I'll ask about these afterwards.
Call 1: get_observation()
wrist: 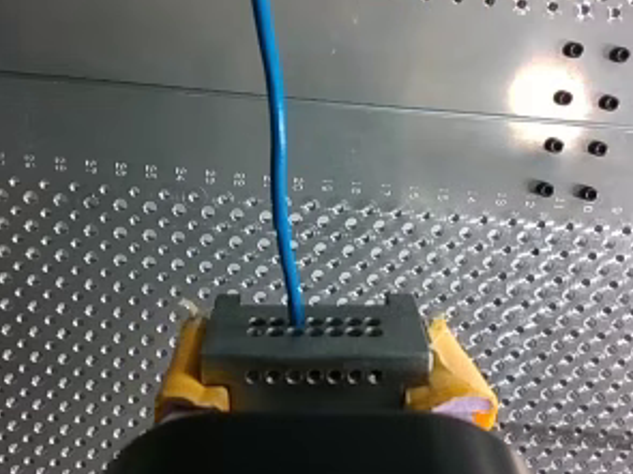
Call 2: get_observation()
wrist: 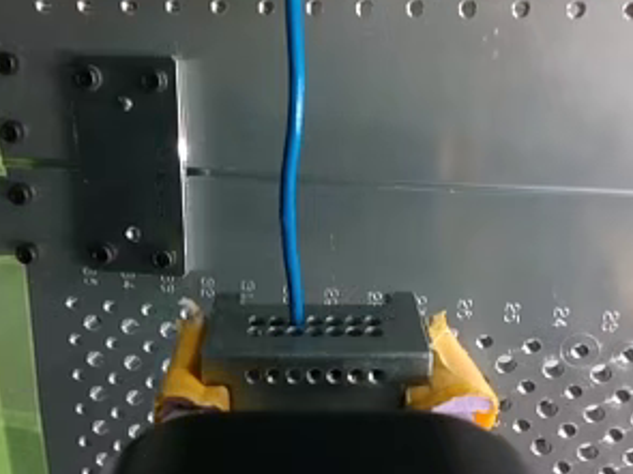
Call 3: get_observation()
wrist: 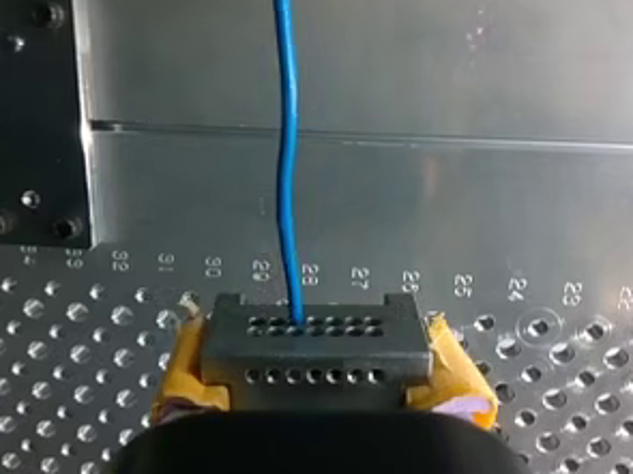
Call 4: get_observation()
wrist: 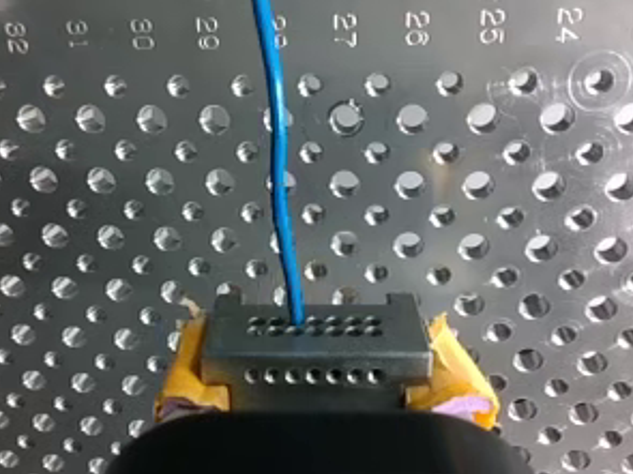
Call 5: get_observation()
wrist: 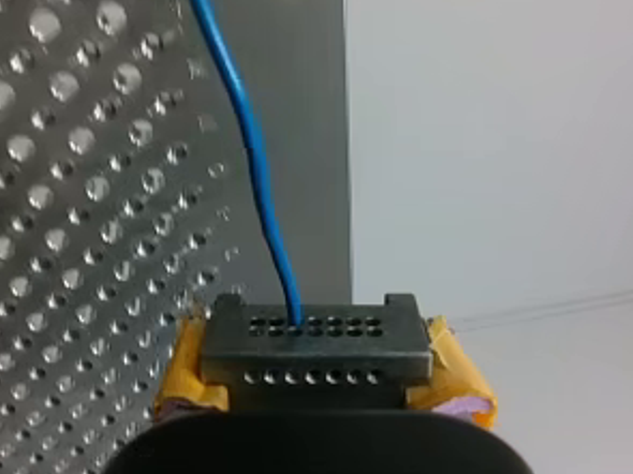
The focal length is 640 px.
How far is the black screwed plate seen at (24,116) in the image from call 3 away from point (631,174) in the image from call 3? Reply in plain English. Straight-line distance, the black screwed plate seen at (24,116) in the image from call 3 to point (631,174) in the image from call 3: 22.6cm.
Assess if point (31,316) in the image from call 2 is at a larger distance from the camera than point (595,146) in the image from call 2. Yes
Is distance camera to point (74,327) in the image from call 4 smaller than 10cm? No
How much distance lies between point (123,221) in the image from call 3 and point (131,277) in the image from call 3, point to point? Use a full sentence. Going straight from point (123,221) in the image from call 3 to point (131,277) in the image from call 3 covers 2.4cm.
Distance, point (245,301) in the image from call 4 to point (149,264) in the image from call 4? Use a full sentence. Going straight from point (245,301) in the image from call 4 to point (149,264) in the image from call 4 covers 3.6cm.
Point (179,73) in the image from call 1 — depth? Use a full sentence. The range from the camera to point (179,73) in the image from call 1 is 41.8cm.
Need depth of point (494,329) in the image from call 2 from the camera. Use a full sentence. The estimated depth of point (494,329) in the image from call 2 from the camera is 28.8cm.
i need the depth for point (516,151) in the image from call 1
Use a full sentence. The camera depth at point (516,151) in the image from call 1 is 43.7cm.
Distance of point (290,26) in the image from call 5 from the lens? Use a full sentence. Point (290,26) in the image from call 5 appears at a camera distance of 20.8cm.
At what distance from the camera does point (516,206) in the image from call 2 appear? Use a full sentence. The camera is separated from point (516,206) in the image from call 2 by 27.2cm.
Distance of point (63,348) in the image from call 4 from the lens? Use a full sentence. In camera coordinates, point (63,348) in the image from call 4 has a depth of 23.8cm.
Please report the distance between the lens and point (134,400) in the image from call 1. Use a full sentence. The distance from the camera to point (134,400) in the image from call 1 is 48.6cm.
